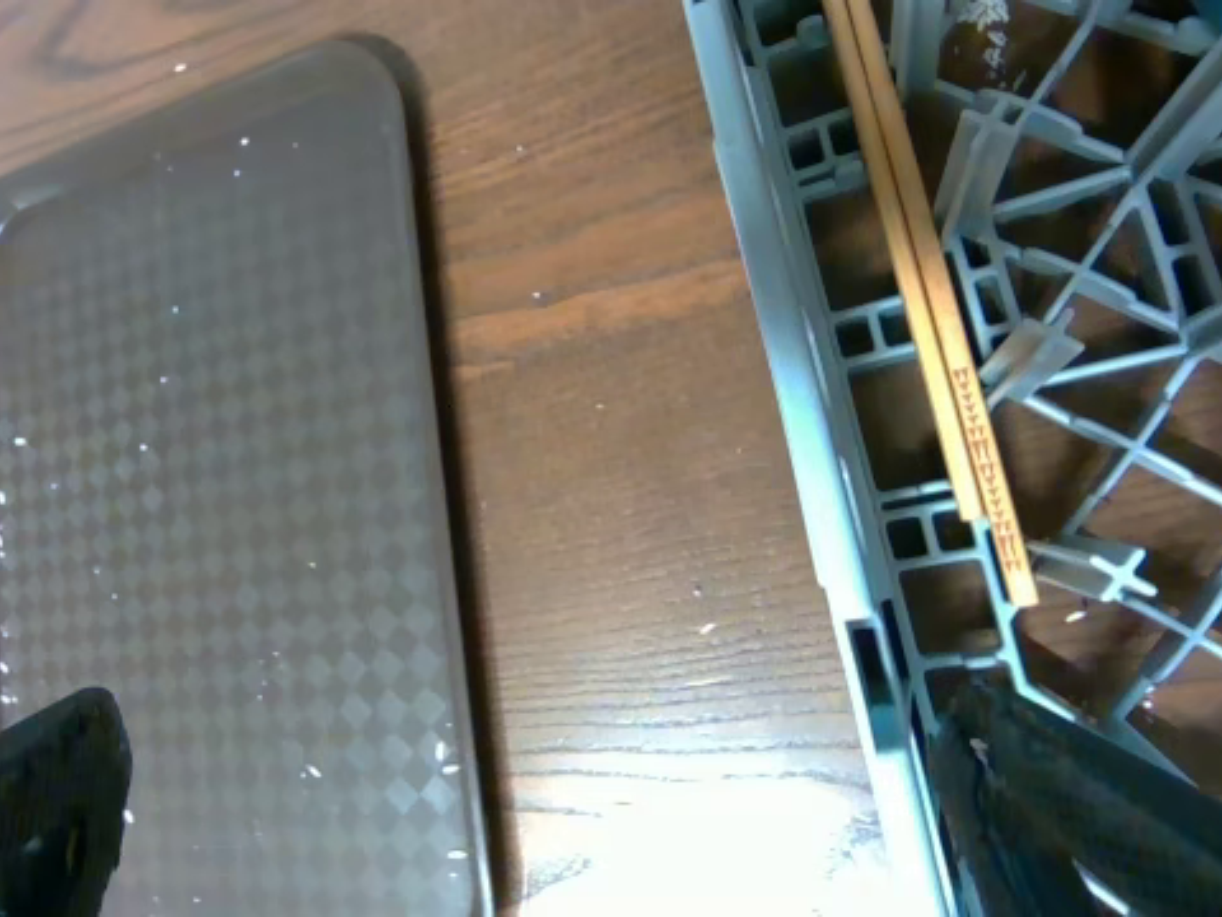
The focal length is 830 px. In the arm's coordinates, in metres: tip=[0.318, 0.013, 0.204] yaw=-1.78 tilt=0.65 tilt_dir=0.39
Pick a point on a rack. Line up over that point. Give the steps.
Rack: pixel (831, 510)
Going straight down, the gripper lands at: (761, 608)
Gap right in the image ≈ 0.029 m
Gap up in the image ≈ 0.032 m
Image right, in the arm's axes = (cos(yaw), sin(yaw)) = (cos(-1.78), sin(-1.78)) = (-0.208, -0.978)
Image up, in the arm's axes = (-sin(yaw), cos(yaw)) = (0.978, -0.208)
Move = gap right × image right + gap up × image up = 0.029 × (-0.208, -0.978) + 0.032 × (0.978, -0.208) = (0.025, -0.035) m
New position = tip + move = (0.318, 0.013) + (0.025, -0.035) = (0.343, -0.022) m
Distance to move = √(0.025² + (-0.035)²) = 0.043 m
Lined up to begin with (within 0.02 m)? 0.043 ≥ 0.02, so no
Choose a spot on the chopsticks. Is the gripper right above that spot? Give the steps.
Chopsticks: pixel (930, 332)
Going straight down, the gripper lands at: (761, 608)
Gap right in the image ≈ 0.056 m
Gap up in the image ≈ 0.089 m
Image right, in the arm's axes = (cos(yaw), sin(yaw)) = (cos(-1.78), sin(-1.78)) = (-0.208, -0.978)
Image up, in the arm's axes = (-sin(yaw), cos(yaw)) = (0.978, -0.208)
Move = gap right × image right + gap up × image up = 0.056 × (-0.208, -0.978) + 0.089 × (0.978, -0.208) = (0.075, -0.073) m
New position = tip + move = (0.318, 0.013) + (0.075, -0.073) = (0.393, -0.060) m
Distance to move = √(0.075² + (-0.073)²) = 0.105 m
Lined up (within 0.02 m)? 0.105 ≥ 0.02, so no
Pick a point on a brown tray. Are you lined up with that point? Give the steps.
Brown tray: pixel (197, 459)
Going straight down, the gripper lands at: (761, 608)
Gap right in the image ≈ -0.258 m
Gap up in the image ≈ 0.061 m
Image right, in the arm's axes = (cos(yaw), sin(yaw)) = (cos(-1.78), sin(-1.78)) = (-0.208, -0.978)
Image up, in the arm's axes = (-sin(yaw), cos(yaw)) = (0.978, -0.208)
Move = gap right × image right + gap up × image up = -0.258 × (-0.208, -0.978) + 0.061 × (0.978, -0.208) = (0.113, 0.240) m
New position = tip + move = (0.318, 0.013) + (0.113, 0.240) = (0.431, 0.253) m
Distance to move = √(0.113² + 0.240²) = 0.265 m
Lined up (within 0.02 m)? 0.265 ≥ 0.02, so no
